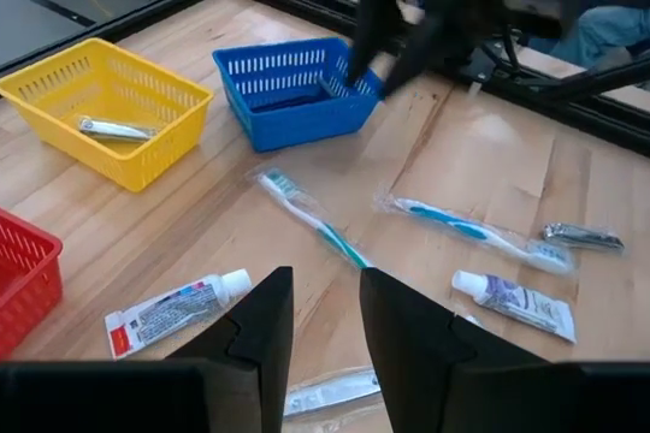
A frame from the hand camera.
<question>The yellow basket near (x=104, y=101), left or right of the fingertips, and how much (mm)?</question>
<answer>Roughly 212 mm left for the yellow basket near (x=104, y=101).</answer>
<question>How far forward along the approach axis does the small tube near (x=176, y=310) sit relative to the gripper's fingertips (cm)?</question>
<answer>13.5 cm more.</answer>
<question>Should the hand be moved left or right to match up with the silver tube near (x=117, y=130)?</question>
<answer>Left, as far as I can tell.</answer>
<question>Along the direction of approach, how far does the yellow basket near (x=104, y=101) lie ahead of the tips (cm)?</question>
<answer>33.0 cm more.</answer>
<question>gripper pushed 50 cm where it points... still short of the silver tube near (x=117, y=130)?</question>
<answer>No.</answer>
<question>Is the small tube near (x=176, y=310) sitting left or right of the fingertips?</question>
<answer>It's left for the small tube near (x=176, y=310).</answer>
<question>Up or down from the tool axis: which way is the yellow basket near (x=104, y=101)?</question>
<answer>In the tool frame, the vertical direction toward the yellow basket near (x=104, y=101) is up.</answer>
